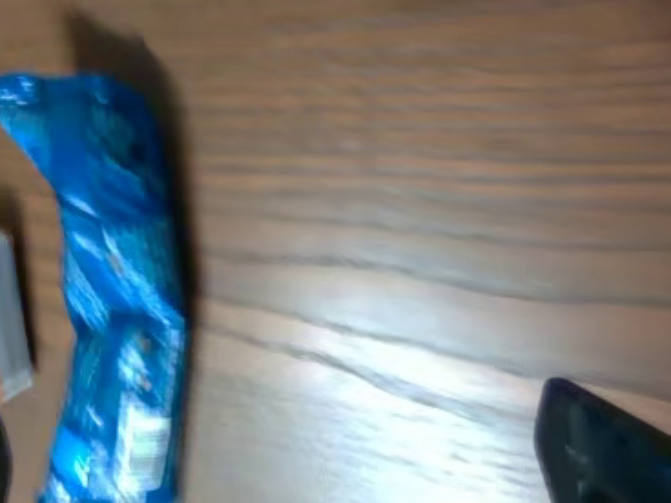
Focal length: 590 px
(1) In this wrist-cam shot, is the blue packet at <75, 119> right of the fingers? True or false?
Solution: False
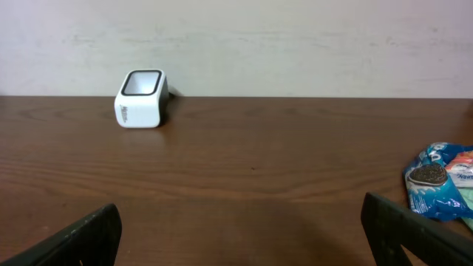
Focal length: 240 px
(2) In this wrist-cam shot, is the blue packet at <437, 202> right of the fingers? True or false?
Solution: True
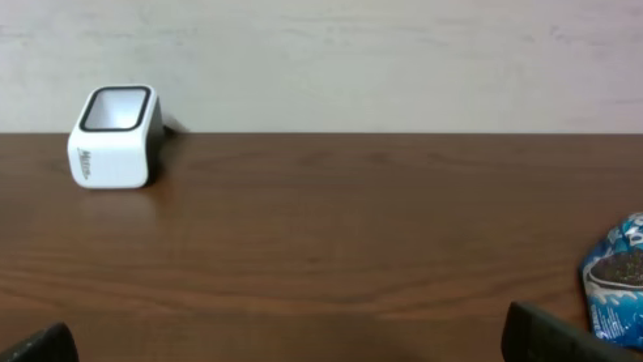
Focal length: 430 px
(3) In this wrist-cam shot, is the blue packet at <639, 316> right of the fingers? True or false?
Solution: True
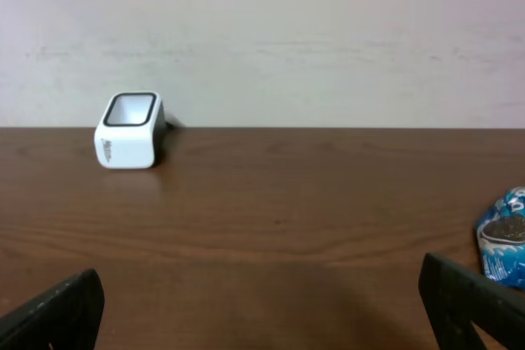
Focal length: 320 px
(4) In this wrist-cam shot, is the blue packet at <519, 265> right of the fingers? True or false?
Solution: True
